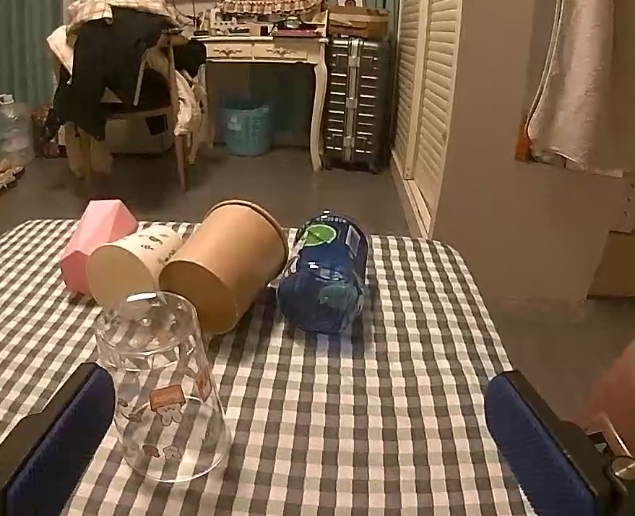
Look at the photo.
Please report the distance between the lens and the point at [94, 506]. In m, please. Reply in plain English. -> Seen from the camera, the point at [94, 506] lies at a depth of 0.203 metres.
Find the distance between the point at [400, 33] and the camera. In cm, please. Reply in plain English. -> The point at [400, 33] is at a depth of 221.5 centimetres.
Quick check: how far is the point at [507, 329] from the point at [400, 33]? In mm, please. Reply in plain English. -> The vector from the point at [507, 329] to the point at [400, 33] has a length of 1758 millimetres.
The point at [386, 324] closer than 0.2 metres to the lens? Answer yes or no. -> no
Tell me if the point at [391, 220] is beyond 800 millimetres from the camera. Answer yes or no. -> yes
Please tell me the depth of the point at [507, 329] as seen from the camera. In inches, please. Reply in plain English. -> Along the camera's viewing axis, the point at [507, 329] is 47.8 inches out.
